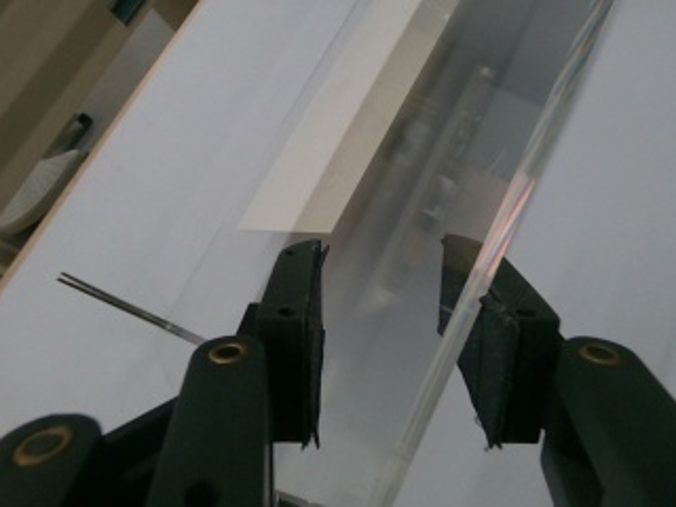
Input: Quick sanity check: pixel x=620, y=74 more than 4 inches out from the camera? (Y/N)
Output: Y
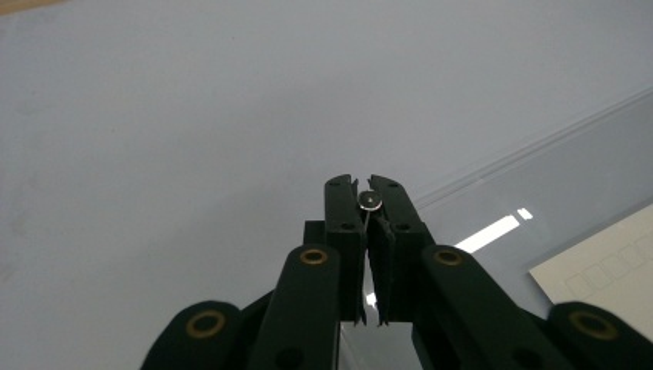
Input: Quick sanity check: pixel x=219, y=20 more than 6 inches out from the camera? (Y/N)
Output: Y
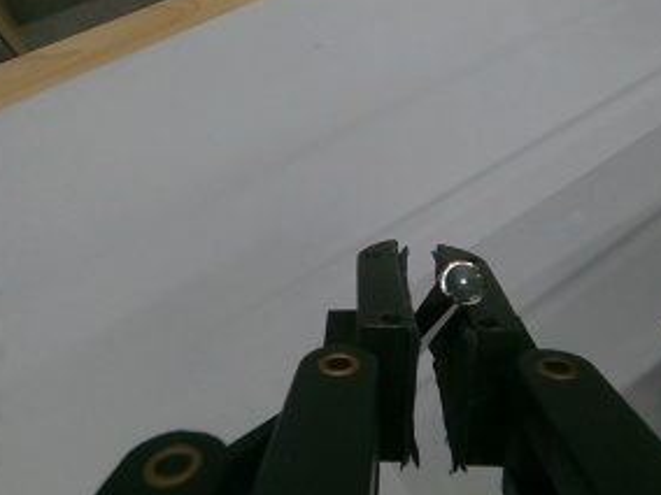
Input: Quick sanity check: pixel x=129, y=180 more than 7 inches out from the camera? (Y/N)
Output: Y
